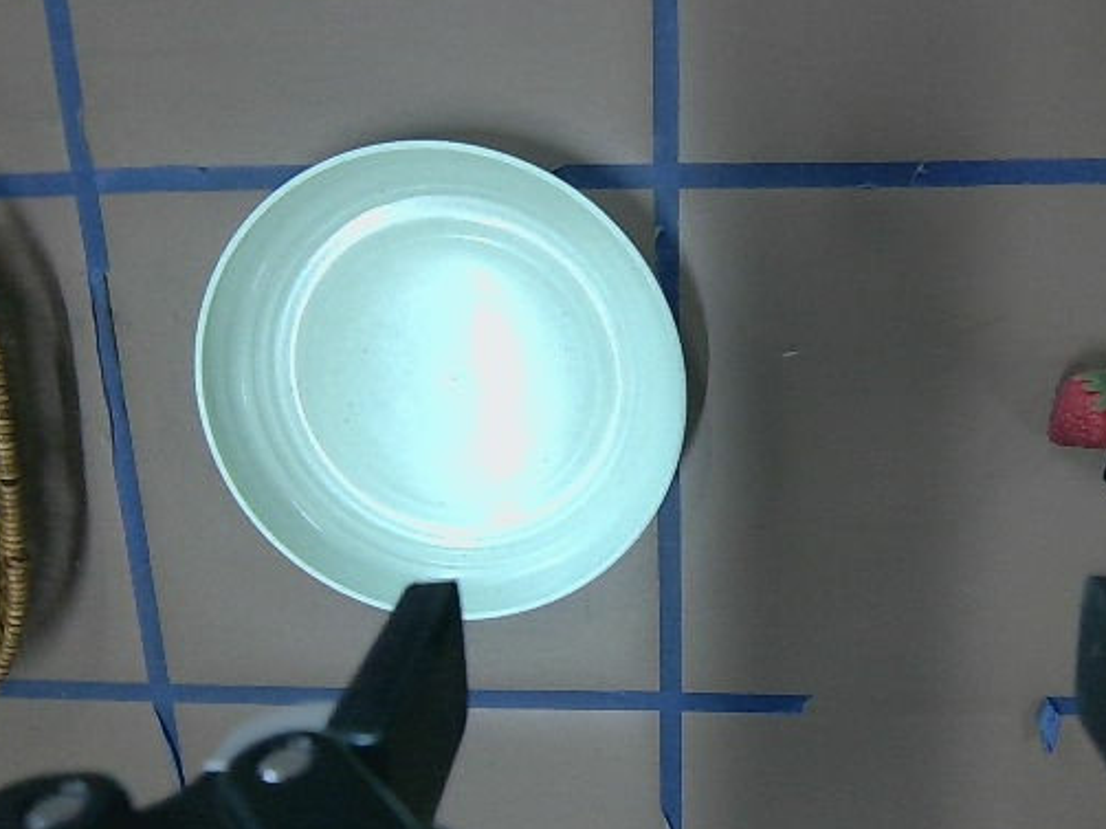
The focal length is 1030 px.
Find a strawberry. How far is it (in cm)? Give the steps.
Pixel: (1089, 403)
Edges: (1082, 445), (1100, 370)
Apparent size = sqrt((1100 - 1082)^2 + (445 - 370)^2) = 77 px
Actual size: about 3.0 cm
Distance = focal length * actual size / apparent size = 1030 * 3.0 / 77 = 40.1 cm
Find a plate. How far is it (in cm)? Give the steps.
Pixel: (440, 383)
Edges: (197, 348), (684, 406)
Apparent size = sqrt((684 - 197)^2 + (406 - 348)^2) = 490 px
Actual size: about 19.6 cm
Distance = focal length * actual size / apparent size = 1030 * 19.6 / 490 = 41.2 cm
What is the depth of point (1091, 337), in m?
0.42
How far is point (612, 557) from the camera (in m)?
0.42
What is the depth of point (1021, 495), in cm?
43.5
